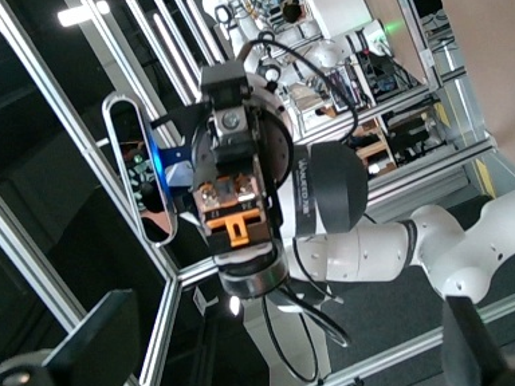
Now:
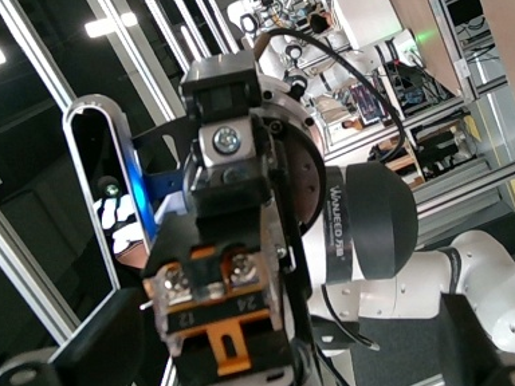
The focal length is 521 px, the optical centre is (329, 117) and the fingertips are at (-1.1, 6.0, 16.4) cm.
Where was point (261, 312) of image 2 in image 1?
[255, 210]
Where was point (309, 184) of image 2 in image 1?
[281, 152]
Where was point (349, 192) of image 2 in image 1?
[313, 164]
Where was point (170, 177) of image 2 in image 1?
[178, 150]
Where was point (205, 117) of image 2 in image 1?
[215, 106]
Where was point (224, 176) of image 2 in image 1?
[229, 142]
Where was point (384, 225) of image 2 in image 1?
[340, 189]
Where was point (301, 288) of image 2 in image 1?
[276, 218]
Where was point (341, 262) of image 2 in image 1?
[307, 218]
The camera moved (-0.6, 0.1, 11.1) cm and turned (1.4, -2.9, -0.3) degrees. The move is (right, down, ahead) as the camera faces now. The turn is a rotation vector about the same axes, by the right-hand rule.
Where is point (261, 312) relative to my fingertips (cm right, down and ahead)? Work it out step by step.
Match in image 1: (255, 210)
Lens distortion: small
With the camera's turn undone = (255, 210) rotated by (-1.4, 2.9, 0.3) degrees = (281, 222)
Parallax in y = 222 - 312 = -90 px
Pixels from centre = 222 - 117 = 105 px
Depth = (focal length * move down - pixels from centre * move ahead) / parallax = (521 * 0.1 - 105 * 11.1) / (-90) = (52.1 - 1165.5) / (-90) = -1113.4 / (-90) = 12.4 cm
Right of the camera = (x - centre x) * depth / focal length = (261 - 329) * 12.4 / 521 = -1.6 cm
Down from the camera = (y - centre y) * depth / focal length = (312 - 117) * 12.4 / 521 = 4.6 cm
Offset = (right, down, depth) - fingertips = (-1.6, 4.6, 12.4) - (-1.1, 6.0, 16.4) = (-0.5, -1.4, -4.0) cm
Between the fingers? maybe
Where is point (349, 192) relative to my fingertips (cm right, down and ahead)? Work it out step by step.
Match in image 1: (313, 164)
Lens distortion: small
With the camera's turn undone = (313, 164) rotated by (-1.4, 2.9, 0.3) degrees = (339, 177)
Parallax in y = 177 - 192 = -15 px
Pixels from centre = 177 - 117 = 60 px
Depth = (focal length * move down - pixels from centre * move ahead) / parallax = (521 * 0.1 - 60 * 11.1) / (-15) = (52.1 - 666) / (-15) = -613.9 / (-15) = 40.9 cm
Right of the camera = (x - centre x) * depth / focal length = (349 - 329) * 40.9 / 521 = 1.6 cm
Down from the camera = (y - centre y) * depth / focal length = (192 - 117) * 40.9 / 521 = 5.9 cm
Offset = (right, down, depth) - fingertips = (1.6, 5.9, 40.9) - (-1.1, 6.0, 16.4) = (2.7, -0.1, 24.5) cm
Between the fingers? no
